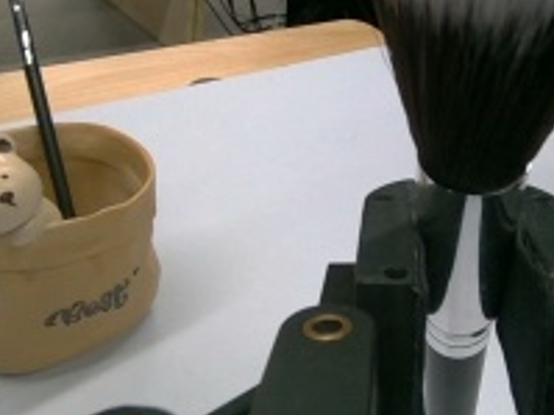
Prompt: camera to the big makeup brush seen at [494, 45] distance pls
Roughly is fine.
Response: about 6 cm

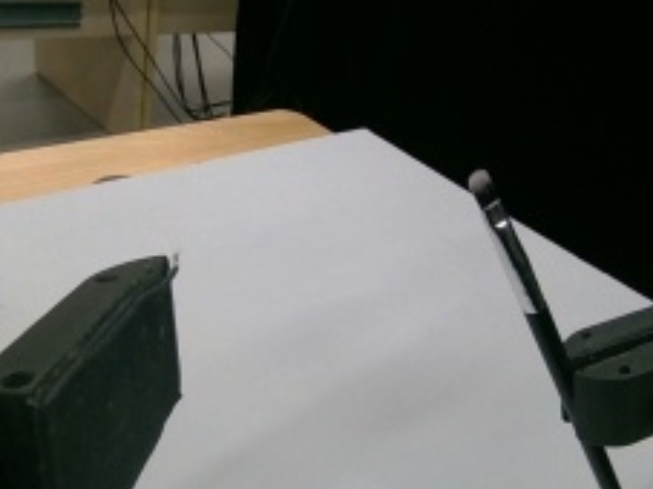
Prompt: camera to the brush seen at [545, 332] distance pls
Roughly is fine.
Response: about 14 cm

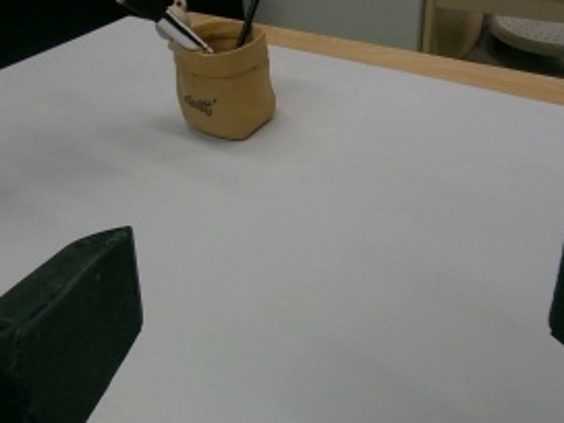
Prompt: camera to the pot seen at [224, 92] distance pls
Roughly is fine.
Response: about 36 cm

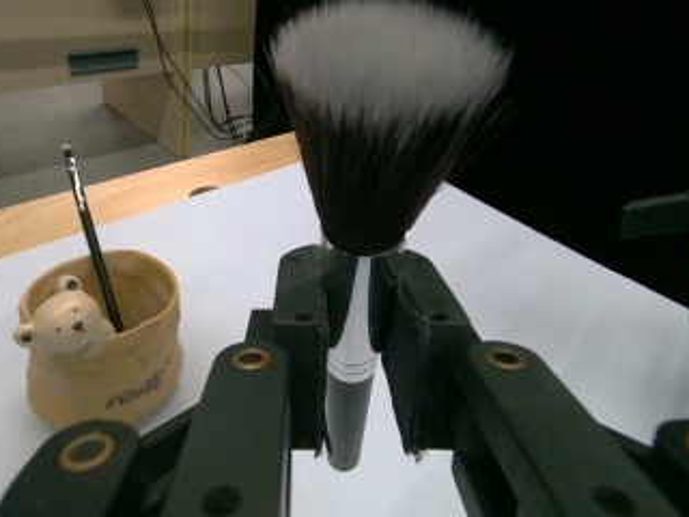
Prompt: camera to the makeup brush seen at [364, 216] distance pls
Roughly is fine.
Response: about 8 cm

